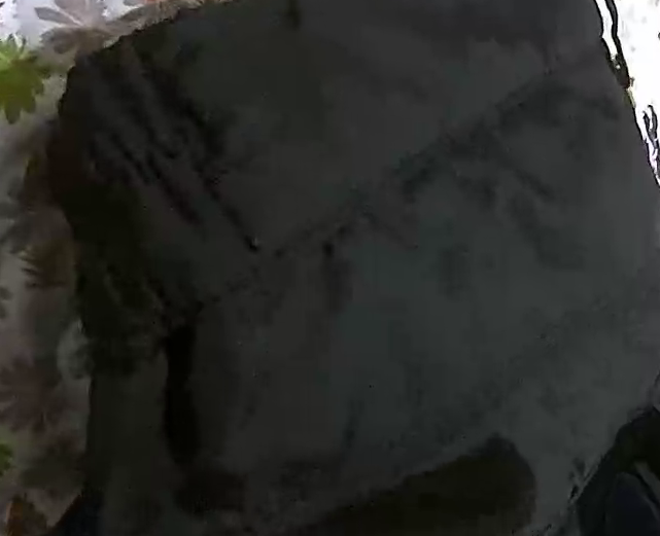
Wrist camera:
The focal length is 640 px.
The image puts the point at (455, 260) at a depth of 10.3 cm.
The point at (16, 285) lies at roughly 9.5 cm from the camera.
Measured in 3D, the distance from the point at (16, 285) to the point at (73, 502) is 3.7 cm.
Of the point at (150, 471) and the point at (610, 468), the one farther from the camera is the point at (610, 468).
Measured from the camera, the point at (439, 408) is 10.3 cm away.
